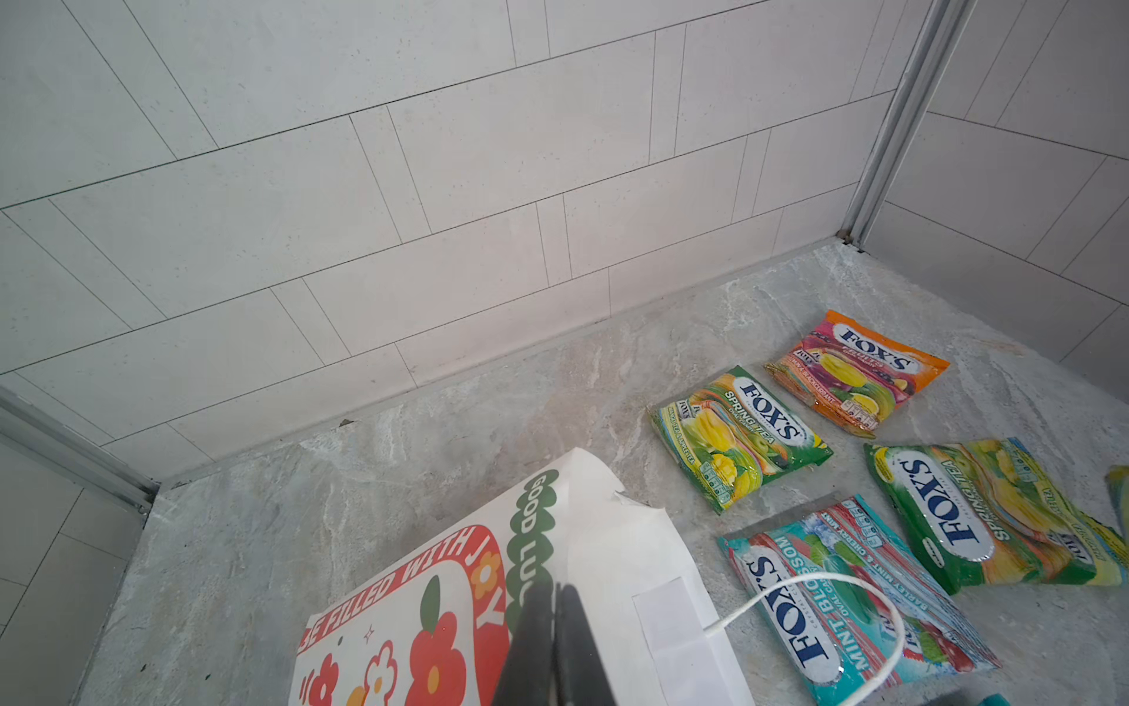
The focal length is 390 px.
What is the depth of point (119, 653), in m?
0.403
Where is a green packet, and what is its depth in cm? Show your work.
Location: (731, 432)
Endpoints: (713, 380), (764, 482)
Size in the image = √((764 - 713)² + (482 - 380)²) = 114 px
Physical size ≈ 12.1 cm
Distance = focal length × physical size / size in the image = 390 × 12.1 / 114 = 41.4 cm
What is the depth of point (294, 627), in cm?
39.4
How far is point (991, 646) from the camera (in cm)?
30.9
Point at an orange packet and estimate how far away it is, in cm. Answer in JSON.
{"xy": [852, 373], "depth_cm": 45.0}
